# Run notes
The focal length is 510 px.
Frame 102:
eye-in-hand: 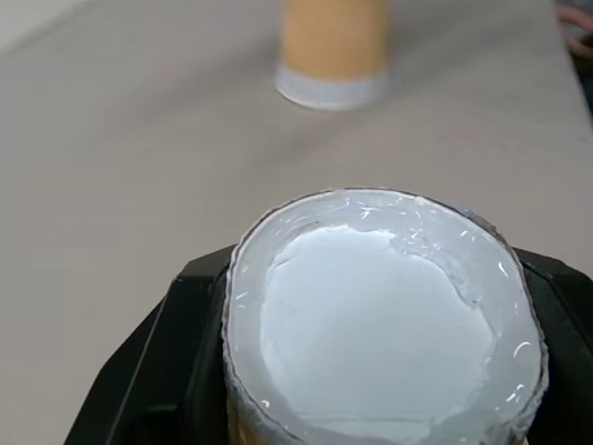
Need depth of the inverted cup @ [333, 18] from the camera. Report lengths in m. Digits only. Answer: 0.273
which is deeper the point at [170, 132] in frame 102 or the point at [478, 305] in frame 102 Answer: point at [170, 132] in frame 102
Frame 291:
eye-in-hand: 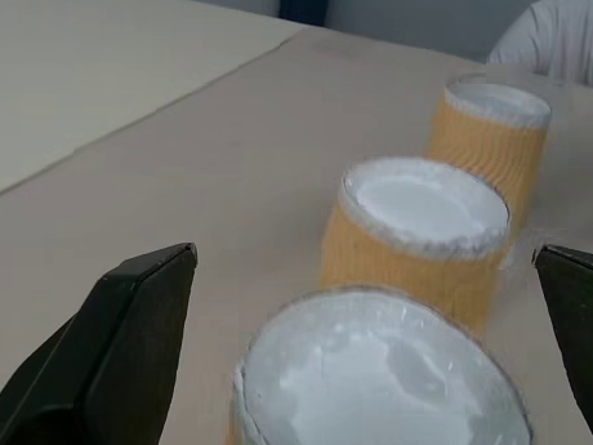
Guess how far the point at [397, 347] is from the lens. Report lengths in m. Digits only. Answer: 0.097
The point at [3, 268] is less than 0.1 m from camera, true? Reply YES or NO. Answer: NO
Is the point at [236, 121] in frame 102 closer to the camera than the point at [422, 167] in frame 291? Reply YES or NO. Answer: NO
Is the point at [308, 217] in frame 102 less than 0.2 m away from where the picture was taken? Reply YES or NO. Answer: YES
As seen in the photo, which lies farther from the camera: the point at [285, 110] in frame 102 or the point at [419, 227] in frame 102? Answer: point at [285, 110] in frame 102
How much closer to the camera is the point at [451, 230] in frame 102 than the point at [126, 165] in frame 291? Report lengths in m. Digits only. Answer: 0.236
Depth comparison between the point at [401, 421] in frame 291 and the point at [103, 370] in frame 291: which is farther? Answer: point at [401, 421] in frame 291
